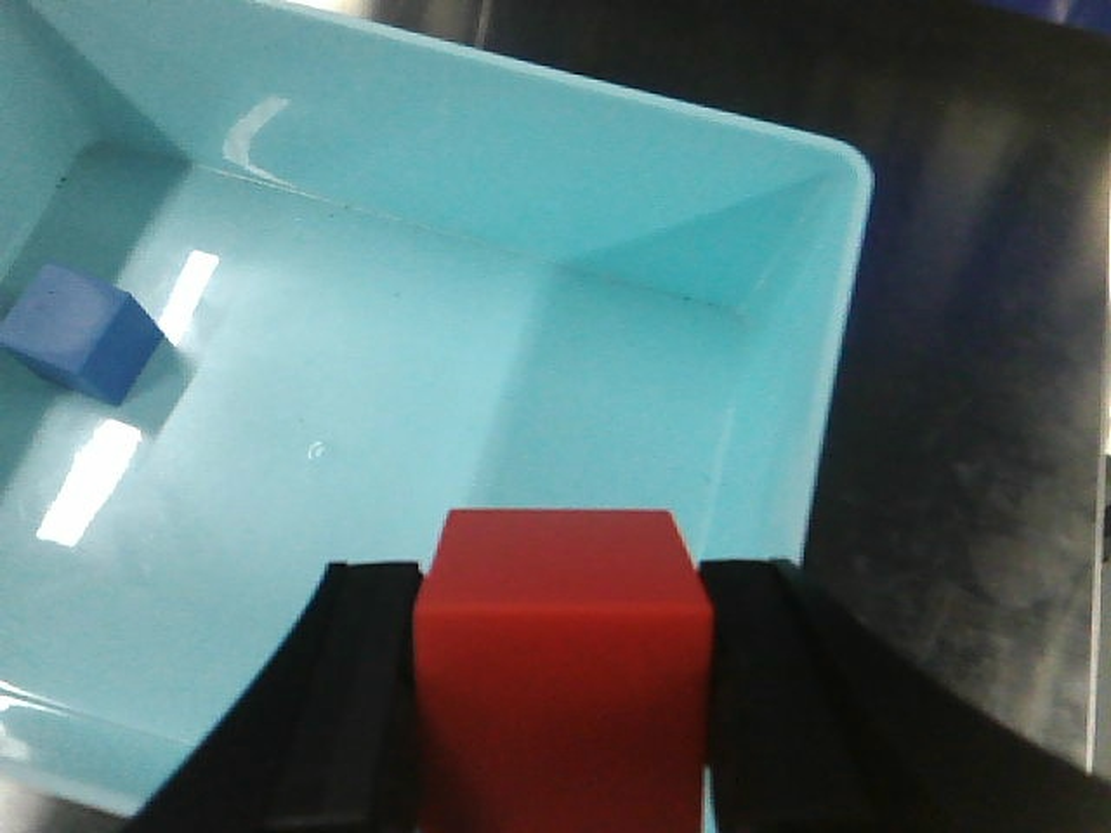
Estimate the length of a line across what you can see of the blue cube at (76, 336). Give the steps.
Real span ≈ 4.1 cm
Edge pixels: (50, 379), (109, 285)
Span in pixels = √((109 - 50)² + (379 - 285)²) = 111 px
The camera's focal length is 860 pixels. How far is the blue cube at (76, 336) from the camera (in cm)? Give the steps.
Depth = focal length × real span / span in pixels = 860 × 4.1 / 111 = 31.8 cm
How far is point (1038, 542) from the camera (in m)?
0.338
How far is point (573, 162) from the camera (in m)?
0.302
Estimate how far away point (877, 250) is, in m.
0.384
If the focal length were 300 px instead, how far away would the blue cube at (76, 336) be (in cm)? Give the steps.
Depth = focal length × real span / span in pixels = 300 × 4.1 / 111 = 11.1 cm
